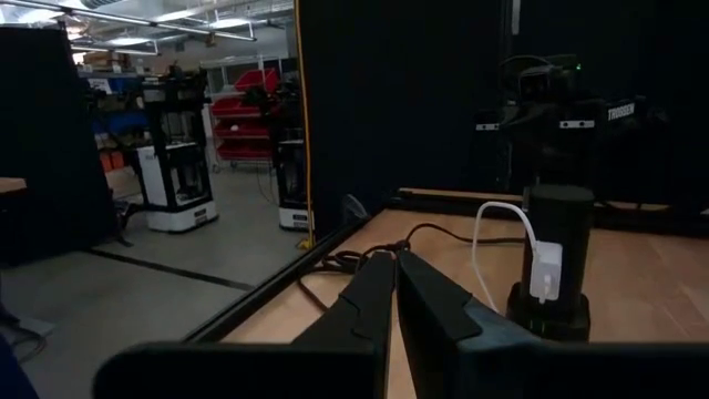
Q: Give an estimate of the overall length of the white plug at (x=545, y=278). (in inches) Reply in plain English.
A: From one end to the other, the white plug at (x=545, y=278) is roughly 2.4 in.
